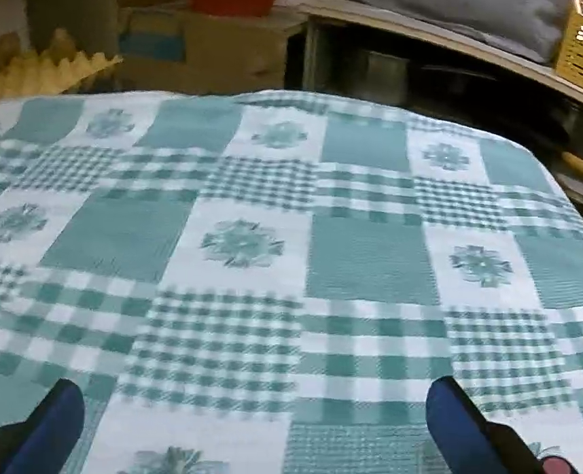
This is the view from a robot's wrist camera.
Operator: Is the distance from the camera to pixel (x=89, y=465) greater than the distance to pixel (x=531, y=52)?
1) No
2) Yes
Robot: 1)
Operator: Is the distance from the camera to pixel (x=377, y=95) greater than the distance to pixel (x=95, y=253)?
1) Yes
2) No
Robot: 1)
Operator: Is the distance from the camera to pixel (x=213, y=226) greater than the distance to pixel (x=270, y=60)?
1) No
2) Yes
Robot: 1)
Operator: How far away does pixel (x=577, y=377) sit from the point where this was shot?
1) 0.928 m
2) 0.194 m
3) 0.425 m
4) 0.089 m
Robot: 2)
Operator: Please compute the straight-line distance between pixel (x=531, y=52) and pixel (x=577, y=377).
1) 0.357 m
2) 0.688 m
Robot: 2)
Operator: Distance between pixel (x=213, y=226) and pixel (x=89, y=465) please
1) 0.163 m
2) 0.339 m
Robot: 1)
